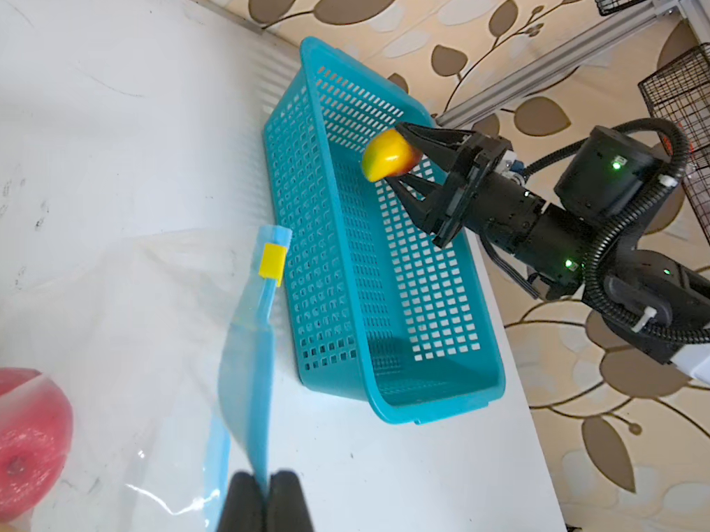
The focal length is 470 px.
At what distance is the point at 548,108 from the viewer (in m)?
0.943

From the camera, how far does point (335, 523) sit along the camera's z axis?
44.7 centimetres

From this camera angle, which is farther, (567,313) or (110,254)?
(567,313)

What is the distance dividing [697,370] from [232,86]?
47.6 cm

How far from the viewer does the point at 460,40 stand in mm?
788

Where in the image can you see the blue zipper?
(247, 380)

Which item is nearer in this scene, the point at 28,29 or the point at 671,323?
the point at 28,29

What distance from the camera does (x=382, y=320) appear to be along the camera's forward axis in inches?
23.62

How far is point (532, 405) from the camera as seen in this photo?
950mm

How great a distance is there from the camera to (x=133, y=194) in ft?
1.185

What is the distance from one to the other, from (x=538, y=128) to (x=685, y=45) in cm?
22.7

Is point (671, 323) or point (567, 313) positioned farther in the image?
point (567, 313)

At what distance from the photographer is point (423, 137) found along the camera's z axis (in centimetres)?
46.7

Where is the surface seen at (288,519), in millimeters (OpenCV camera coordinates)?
(-12, 40, 81)

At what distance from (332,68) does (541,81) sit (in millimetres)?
576

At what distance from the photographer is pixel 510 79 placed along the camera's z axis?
943 millimetres

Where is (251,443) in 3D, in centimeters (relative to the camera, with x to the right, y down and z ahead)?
(-2.5, 3.9, 11.0)

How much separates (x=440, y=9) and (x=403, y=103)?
0.643 ft

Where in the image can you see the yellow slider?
[272, 258]
